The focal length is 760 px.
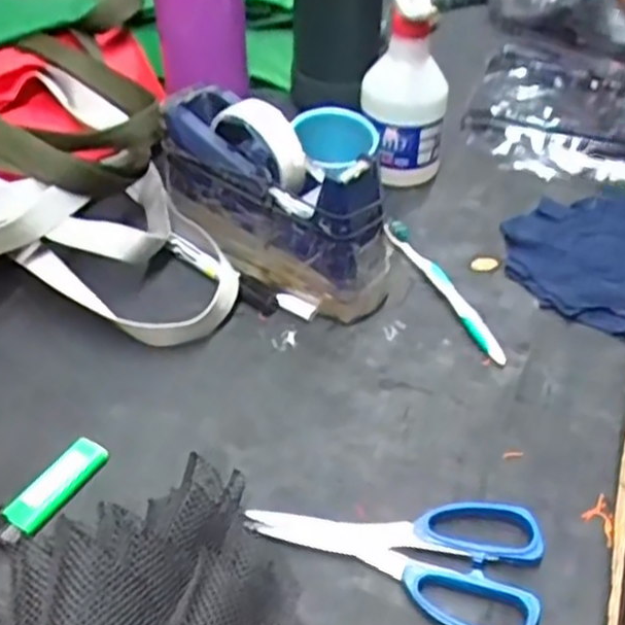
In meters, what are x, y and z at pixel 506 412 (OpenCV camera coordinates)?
(0.134, 0.069, 0.517)

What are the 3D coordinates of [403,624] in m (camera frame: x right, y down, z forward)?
(0.050, 0.172, 0.410)

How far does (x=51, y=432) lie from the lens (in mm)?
515

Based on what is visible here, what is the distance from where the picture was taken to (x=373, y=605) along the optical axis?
420 mm

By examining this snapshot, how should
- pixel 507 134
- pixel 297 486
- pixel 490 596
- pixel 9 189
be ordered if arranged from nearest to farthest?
pixel 490 596
pixel 297 486
pixel 9 189
pixel 507 134

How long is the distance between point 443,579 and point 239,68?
503mm

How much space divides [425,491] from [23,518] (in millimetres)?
244

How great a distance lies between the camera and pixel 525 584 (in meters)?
0.422

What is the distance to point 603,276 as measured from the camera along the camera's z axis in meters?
0.618

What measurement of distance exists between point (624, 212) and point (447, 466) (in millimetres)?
326

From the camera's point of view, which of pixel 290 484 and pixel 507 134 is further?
pixel 507 134

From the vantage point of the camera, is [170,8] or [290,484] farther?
[170,8]

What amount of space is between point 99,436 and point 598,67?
71.1 cm

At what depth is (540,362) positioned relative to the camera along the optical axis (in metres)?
0.550

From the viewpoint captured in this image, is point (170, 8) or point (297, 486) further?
point (170, 8)

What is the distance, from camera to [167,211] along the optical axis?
2.170ft

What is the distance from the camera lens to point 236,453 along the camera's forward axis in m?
0.495

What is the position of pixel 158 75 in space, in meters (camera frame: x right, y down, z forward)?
(-0.153, -0.236, 0.778)

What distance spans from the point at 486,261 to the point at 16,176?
38.0 cm

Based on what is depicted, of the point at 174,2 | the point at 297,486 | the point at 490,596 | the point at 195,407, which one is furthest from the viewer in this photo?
the point at 174,2

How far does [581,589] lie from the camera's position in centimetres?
42.3

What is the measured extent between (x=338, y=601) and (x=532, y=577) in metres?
0.114

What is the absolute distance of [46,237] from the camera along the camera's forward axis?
59.8 centimetres
